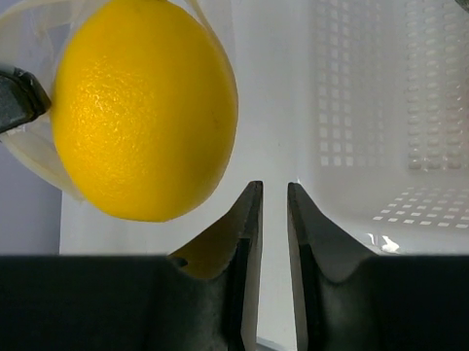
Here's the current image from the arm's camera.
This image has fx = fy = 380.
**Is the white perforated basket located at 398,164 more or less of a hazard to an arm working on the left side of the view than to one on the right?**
less

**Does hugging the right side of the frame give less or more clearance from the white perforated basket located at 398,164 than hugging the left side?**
less

